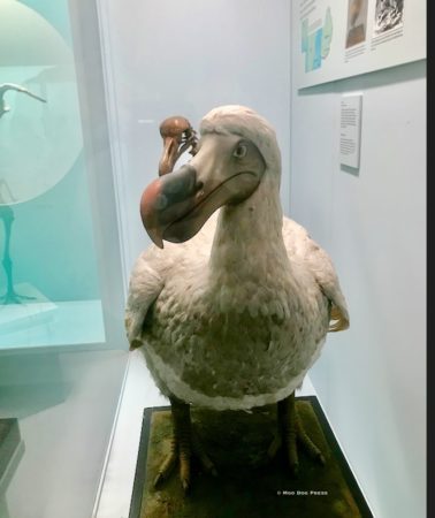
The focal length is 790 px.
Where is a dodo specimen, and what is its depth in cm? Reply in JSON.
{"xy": [229, 284], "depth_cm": 158.4}
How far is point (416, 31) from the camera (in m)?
1.507
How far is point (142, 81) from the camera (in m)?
2.386
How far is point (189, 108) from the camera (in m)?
2.418
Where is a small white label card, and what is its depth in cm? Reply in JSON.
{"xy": [350, 129], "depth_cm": 190.6}
